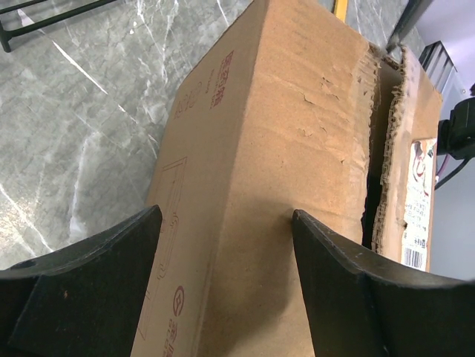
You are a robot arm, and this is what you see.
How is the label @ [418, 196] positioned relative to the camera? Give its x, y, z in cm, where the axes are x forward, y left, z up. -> (20.7, -13.1, -1.2)
